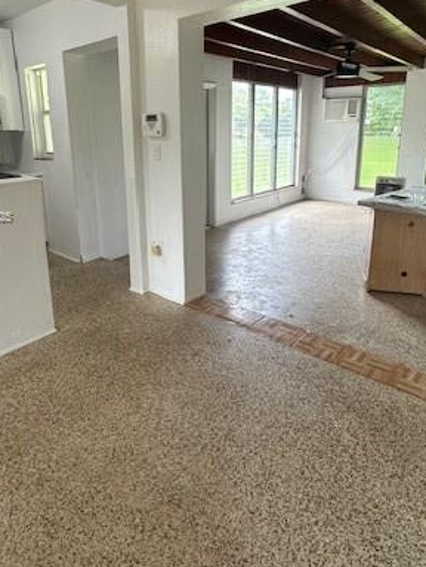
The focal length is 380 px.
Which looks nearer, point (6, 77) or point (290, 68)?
point (6, 77)

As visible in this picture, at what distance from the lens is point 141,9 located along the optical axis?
2.51 metres

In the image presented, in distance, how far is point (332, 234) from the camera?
205 inches

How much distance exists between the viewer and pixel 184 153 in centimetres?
272

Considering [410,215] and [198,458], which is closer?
[198,458]

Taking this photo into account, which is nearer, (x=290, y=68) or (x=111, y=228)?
(x=111, y=228)

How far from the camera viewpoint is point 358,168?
6667mm

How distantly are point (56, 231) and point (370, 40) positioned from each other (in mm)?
4035

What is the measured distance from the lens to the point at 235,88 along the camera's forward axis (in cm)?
531

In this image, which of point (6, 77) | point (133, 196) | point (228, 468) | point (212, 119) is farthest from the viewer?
point (212, 119)

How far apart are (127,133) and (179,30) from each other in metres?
0.87

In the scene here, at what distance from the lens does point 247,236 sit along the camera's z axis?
514 cm

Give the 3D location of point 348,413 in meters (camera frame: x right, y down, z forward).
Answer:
(0.67, 0.62, 2.10)

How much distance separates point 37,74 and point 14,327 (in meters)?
2.71

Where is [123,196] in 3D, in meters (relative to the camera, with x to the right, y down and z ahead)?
(-1.02, -1.02, 4.17)

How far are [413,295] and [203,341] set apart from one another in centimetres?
198

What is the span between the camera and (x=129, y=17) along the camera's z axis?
2.51 m

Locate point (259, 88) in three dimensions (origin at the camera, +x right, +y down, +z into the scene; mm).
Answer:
(755, -3198, 5764)

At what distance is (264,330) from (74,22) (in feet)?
9.96

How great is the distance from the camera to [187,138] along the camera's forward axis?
2.69 m

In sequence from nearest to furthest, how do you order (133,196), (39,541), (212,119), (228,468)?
(39,541) < (228,468) < (133,196) < (212,119)

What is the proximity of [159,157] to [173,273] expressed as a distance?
948 mm

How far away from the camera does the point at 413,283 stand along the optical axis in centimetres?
342
